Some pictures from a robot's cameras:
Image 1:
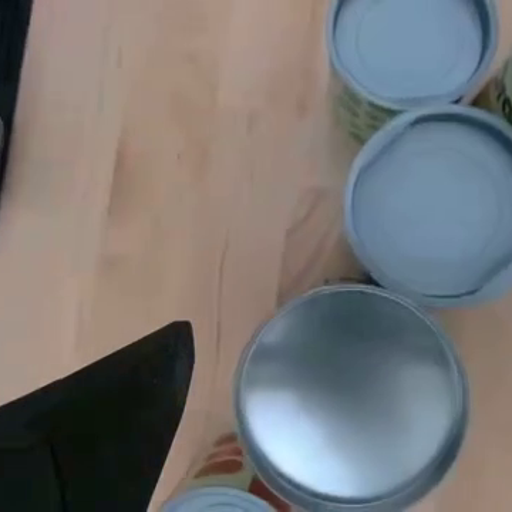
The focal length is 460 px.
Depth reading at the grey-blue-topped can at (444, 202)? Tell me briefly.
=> 0.150 m or so.
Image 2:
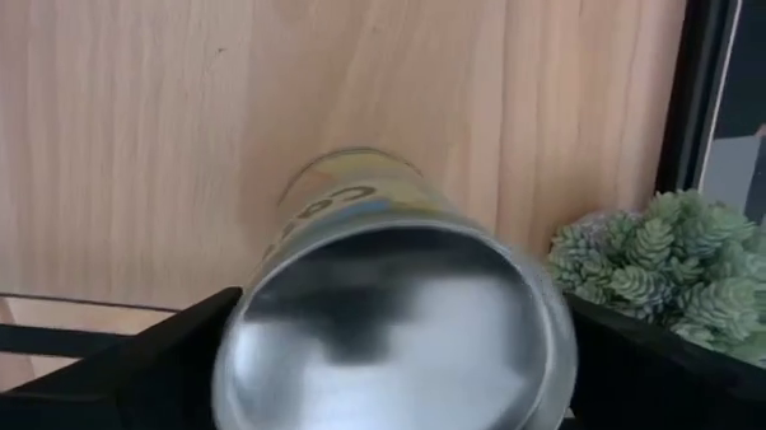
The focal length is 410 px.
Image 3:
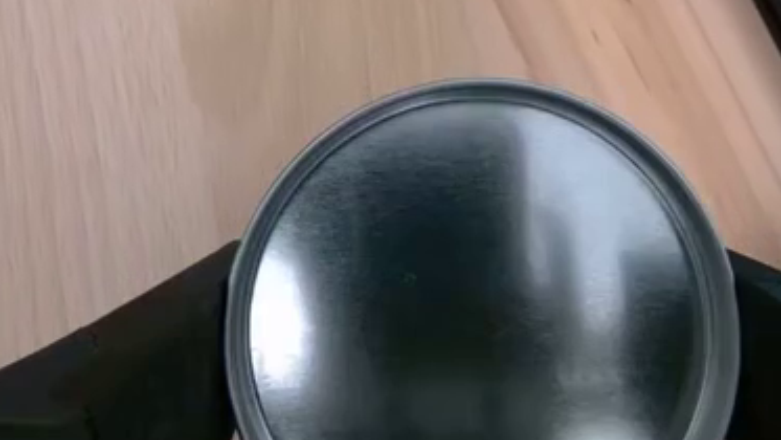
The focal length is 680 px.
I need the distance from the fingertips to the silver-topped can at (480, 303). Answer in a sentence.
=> It's 0.016 m.
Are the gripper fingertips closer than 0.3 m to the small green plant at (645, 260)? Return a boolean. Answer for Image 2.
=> true
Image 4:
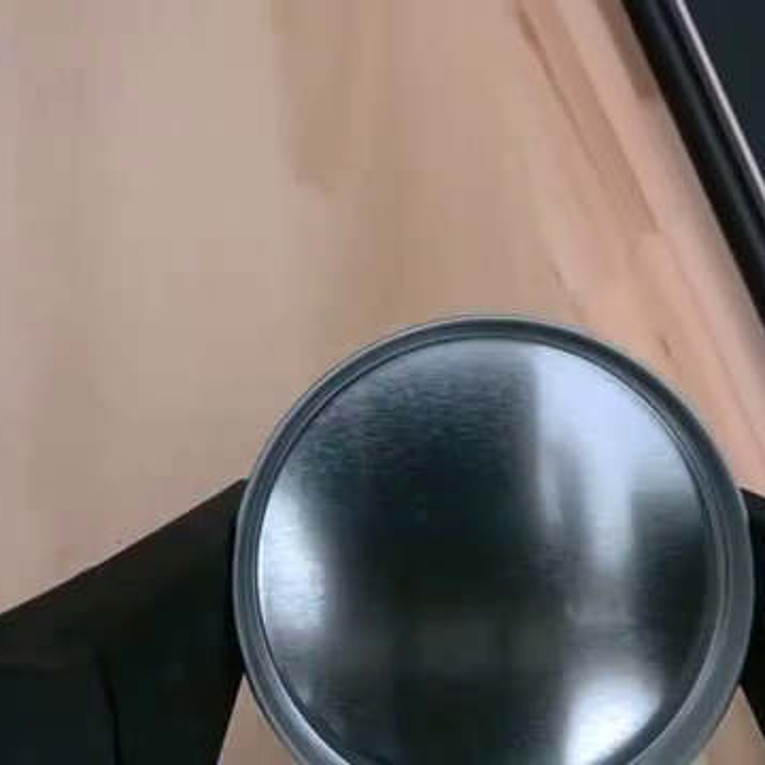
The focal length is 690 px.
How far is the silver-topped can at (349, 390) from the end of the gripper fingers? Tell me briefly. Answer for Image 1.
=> 0.029 m.
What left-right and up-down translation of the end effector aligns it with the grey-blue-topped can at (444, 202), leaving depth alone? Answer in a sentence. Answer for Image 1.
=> You'd go 0.030 m right and 0.020 m up.
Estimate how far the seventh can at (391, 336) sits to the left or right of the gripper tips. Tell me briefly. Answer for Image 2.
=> 0.003 m left, roughly.
